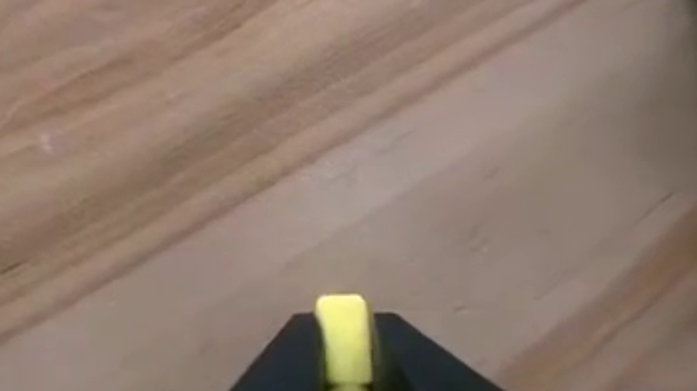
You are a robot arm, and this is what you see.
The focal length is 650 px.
Q: Roughly how far is pixel (44, 22) from pixel (356, 104) in the actual scene?
A: 5.4 cm
Q: what depth is pixel (412, 149) at
A: 11.7 cm
Q: Estimate how far from the lens pixel (44, 22) is.
A: 10.4 cm
Q: How far is pixel (308, 118) from pixel (122, 316)?
A: 4.7 cm
